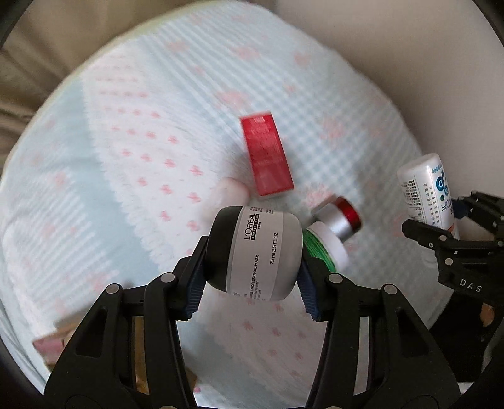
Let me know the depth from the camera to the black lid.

93 mm

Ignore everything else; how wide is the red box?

41 mm

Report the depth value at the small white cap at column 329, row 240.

187 mm

